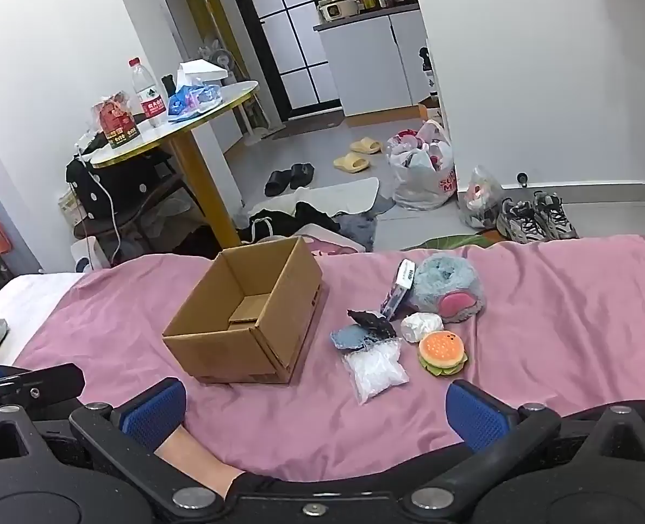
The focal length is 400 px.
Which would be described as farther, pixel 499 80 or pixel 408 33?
pixel 408 33

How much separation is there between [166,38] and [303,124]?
1.606 m

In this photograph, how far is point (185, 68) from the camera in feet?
3.015

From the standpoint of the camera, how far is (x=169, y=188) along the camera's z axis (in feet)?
5.304

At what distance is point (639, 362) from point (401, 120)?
241.0 centimetres

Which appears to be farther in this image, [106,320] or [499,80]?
[499,80]

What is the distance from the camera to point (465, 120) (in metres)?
1.329

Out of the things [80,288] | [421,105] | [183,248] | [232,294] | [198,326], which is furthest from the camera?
[421,105]

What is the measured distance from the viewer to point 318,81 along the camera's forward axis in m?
3.044

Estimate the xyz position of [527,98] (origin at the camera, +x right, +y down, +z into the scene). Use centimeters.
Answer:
(70.5, -57.3, 118.8)

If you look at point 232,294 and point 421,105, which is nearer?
point 232,294

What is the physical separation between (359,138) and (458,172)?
1140 mm

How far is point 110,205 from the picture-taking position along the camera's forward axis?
1407 mm

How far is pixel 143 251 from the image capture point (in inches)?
59.82

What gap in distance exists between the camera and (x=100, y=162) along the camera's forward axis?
3.108ft

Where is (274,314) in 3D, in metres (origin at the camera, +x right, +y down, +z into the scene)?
(-0.056, 0.062, 0.470)

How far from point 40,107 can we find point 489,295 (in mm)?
1784

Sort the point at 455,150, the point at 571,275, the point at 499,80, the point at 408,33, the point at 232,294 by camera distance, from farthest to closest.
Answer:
the point at 408,33 → the point at 455,150 → the point at 499,80 → the point at 232,294 → the point at 571,275

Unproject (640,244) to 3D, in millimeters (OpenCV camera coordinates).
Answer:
(456, -33, 448)

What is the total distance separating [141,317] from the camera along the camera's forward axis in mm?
715

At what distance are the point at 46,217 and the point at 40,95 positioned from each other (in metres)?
0.539

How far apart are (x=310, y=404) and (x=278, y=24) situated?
3.136 meters

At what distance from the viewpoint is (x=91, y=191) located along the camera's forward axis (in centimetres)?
139.5
